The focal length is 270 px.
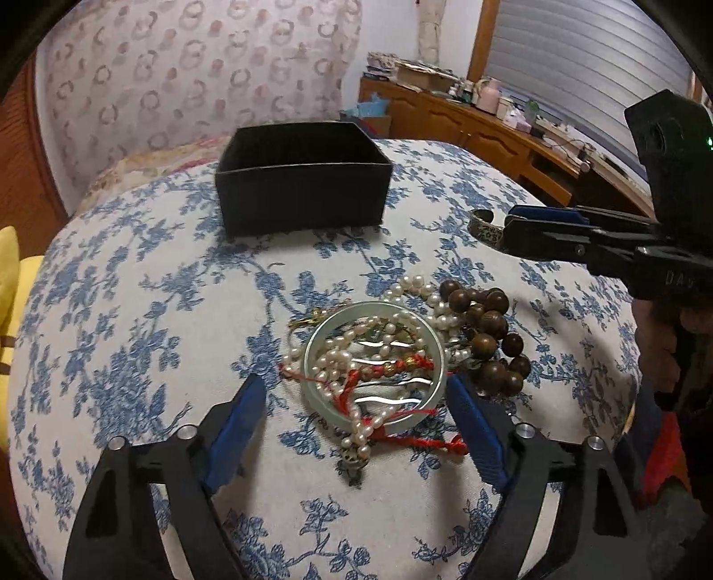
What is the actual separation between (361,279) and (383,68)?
2.226m

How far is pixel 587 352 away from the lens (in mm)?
166

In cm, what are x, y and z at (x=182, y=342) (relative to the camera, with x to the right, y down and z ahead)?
(-10.2, 2.3, 13.6)

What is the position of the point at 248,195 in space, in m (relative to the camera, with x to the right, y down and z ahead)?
(-0.076, -0.076, 0.171)

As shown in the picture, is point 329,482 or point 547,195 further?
point 547,195

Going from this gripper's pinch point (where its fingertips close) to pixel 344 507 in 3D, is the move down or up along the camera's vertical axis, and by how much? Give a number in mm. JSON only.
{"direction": "down", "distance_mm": 55}

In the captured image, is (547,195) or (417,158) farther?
(547,195)

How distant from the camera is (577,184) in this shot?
551 millimetres

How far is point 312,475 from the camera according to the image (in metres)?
0.105

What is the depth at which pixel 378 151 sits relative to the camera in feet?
0.653

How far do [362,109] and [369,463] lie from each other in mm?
2005

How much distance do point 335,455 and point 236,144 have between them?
10.57 inches

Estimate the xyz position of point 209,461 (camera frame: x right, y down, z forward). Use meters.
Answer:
(-0.042, 0.045, 0.061)

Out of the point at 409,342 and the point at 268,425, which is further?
the point at 409,342

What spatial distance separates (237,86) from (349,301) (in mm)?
2042

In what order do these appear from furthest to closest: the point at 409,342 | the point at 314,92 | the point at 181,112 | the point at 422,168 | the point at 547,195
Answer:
the point at 314,92, the point at 181,112, the point at 547,195, the point at 422,168, the point at 409,342

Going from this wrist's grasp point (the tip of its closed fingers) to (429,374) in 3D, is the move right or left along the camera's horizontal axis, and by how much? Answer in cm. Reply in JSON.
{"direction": "right", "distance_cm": 3.6}

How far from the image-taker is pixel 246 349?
141mm

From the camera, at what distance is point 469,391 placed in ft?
0.305

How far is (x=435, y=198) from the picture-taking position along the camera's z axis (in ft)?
0.893

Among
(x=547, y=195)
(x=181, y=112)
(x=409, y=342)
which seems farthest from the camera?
(x=181, y=112)

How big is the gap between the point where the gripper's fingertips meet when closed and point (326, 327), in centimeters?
3.0

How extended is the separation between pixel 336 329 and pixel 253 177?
11.5 cm

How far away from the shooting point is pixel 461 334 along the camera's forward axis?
15.5 cm

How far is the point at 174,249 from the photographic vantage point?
0.183 metres

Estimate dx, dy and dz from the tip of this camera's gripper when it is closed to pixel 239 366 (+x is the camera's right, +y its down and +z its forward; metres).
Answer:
(-0.062, -0.001, 0.003)

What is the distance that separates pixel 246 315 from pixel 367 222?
0.399ft
